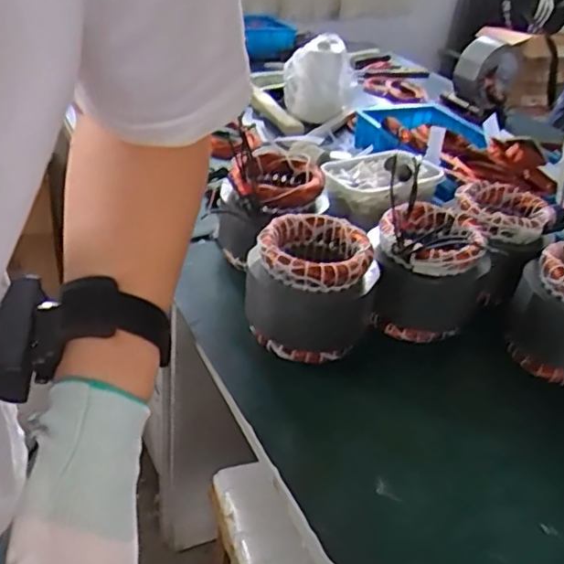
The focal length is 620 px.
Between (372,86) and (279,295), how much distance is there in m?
1.352

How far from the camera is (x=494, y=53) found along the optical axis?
5.775 ft

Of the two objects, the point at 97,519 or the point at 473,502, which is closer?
the point at 97,519

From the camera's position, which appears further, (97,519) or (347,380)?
(347,380)

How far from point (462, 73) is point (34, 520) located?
64.73 inches

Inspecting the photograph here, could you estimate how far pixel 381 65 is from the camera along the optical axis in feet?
7.055

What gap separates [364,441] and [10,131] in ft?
1.685

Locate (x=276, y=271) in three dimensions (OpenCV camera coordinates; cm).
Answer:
(-0.6, -1.1, 69.0)

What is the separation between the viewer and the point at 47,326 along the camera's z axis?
1.073 ft

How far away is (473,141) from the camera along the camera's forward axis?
3.885 ft

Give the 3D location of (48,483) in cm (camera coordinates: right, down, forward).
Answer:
(-10.7, 9.2, 27.1)

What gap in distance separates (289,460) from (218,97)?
411 mm

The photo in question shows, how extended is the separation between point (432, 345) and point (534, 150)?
52.6 cm

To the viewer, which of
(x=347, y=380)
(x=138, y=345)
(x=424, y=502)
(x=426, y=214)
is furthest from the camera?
(x=426, y=214)

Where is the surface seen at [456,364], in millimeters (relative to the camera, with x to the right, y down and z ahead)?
(227, 108, 806)

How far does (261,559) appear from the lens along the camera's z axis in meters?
0.800

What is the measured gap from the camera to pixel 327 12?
2744 millimetres

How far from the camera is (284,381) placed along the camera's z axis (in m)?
0.736

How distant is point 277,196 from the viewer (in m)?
0.846

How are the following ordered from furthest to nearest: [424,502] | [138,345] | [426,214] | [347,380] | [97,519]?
[426,214] → [347,380] → [424,502] → [138,345] → [97,519]

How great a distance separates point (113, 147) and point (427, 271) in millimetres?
474

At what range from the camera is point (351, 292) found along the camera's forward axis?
69.4 centimetres
